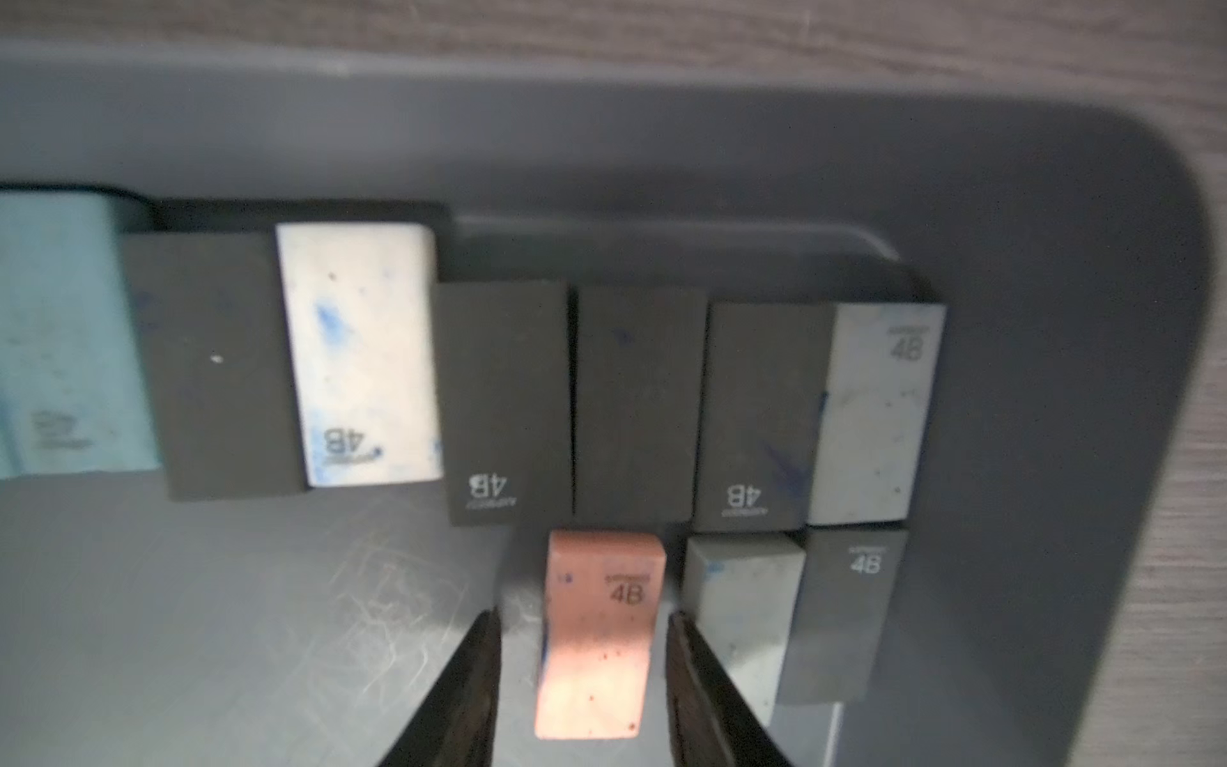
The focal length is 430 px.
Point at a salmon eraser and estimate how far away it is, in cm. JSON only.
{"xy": [607, 568], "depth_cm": 8.9}
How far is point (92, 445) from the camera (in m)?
0.077
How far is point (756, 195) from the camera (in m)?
0.079
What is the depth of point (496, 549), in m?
0.099
